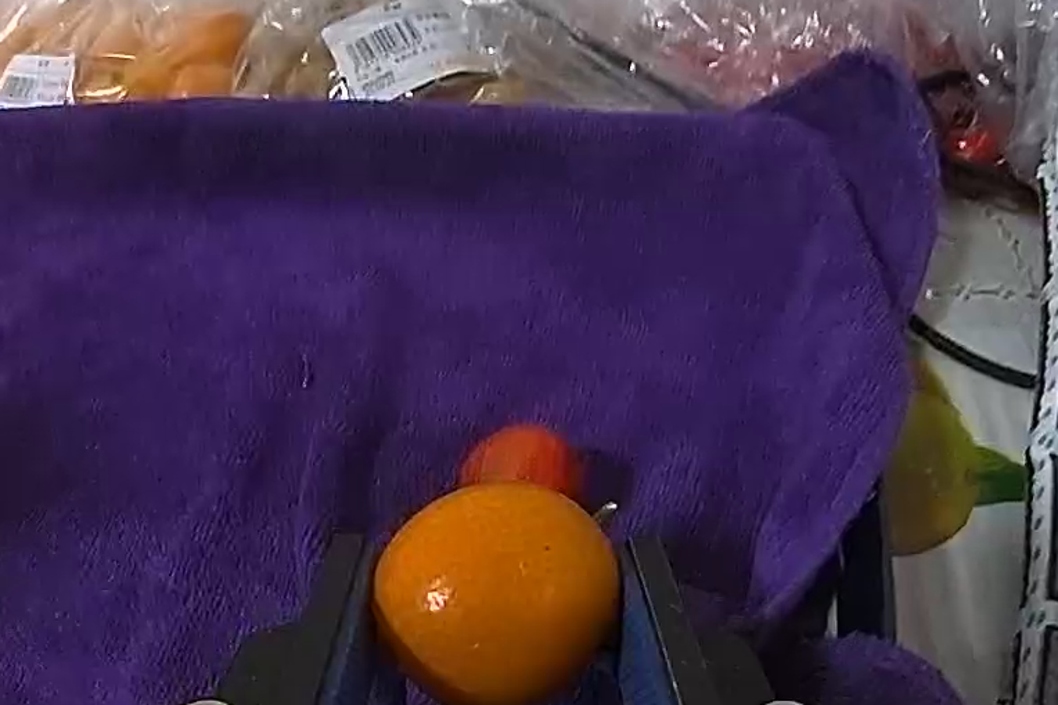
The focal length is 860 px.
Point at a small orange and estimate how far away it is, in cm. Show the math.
Position in the image: (497, 586)
Endpoints: (401, 662), (597, 525)
Apparent size = √((597 - 401)² + (662 - 525)²) = 239 px
True size ≈ 3.1 cm
Distance = focal length × true size / apparent size = 860 × 3.1 / 239 = 11.2 cm
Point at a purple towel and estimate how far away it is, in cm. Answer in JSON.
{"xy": [213, 335], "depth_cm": 21.2}
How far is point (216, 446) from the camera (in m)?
0.183
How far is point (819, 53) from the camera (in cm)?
22.7
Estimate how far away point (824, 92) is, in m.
0.217
